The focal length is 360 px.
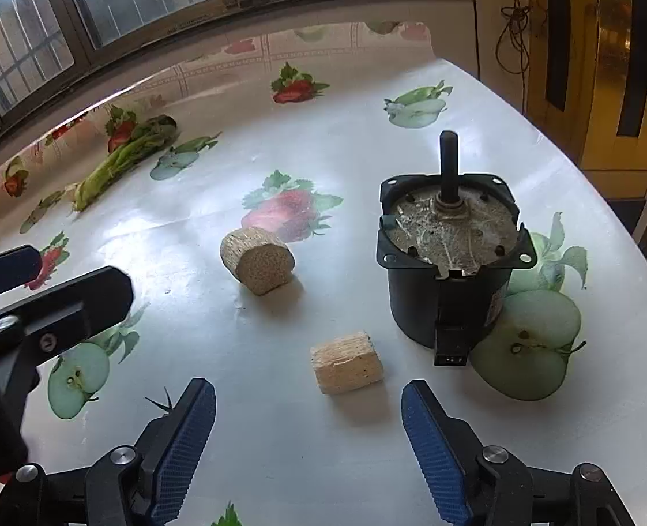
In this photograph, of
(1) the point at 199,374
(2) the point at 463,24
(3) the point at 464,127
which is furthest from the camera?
(2) the point at 463,24

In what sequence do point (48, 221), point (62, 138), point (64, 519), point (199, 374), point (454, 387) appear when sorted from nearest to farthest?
point (64, 519) < point (454, 387) < point (199, 374) < point (48, 221) < point (62, 138)

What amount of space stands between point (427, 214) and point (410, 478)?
108mm

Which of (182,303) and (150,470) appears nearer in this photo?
(150,470)

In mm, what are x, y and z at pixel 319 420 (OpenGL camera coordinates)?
(-1, -69, -145)

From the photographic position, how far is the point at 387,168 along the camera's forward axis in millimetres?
270

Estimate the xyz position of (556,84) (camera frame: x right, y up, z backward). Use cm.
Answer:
(78.1, 61.5, -89.1)

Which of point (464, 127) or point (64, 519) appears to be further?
point (464, 127)

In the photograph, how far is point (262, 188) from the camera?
28.3 centimetres

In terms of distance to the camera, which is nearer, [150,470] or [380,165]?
[150,470]

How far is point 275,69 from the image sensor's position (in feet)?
1.441

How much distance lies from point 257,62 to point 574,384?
1.616ft

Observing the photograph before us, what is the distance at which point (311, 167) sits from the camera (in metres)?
0.291

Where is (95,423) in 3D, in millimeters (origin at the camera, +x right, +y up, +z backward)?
(-131, -90, -157)

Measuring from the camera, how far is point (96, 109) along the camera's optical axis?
0.405 m

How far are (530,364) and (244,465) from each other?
0.448 feet

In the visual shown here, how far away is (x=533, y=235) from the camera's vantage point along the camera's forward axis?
17.2 cm

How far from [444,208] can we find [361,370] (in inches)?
2.95

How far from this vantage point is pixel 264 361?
0.171m

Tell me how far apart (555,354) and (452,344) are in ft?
0.178

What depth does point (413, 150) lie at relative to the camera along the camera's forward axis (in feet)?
0.922

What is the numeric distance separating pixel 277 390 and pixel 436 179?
123mm

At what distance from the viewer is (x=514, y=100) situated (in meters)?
1.081
